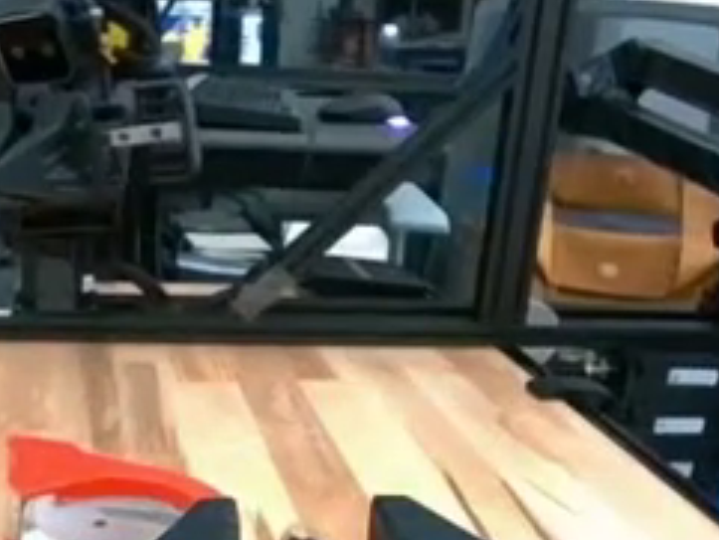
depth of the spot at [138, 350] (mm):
732
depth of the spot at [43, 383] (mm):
646
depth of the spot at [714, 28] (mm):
1902
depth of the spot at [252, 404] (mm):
654
